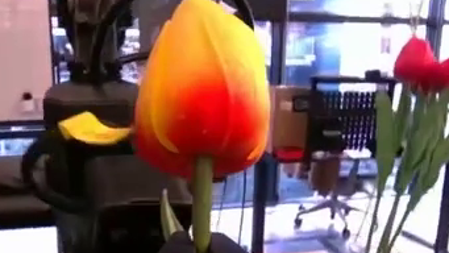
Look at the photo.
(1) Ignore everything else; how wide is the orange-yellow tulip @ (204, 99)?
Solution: 1.2 inches
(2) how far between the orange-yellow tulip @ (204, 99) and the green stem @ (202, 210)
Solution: 1.0 inches
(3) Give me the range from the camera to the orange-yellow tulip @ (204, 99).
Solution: 3.7 inches
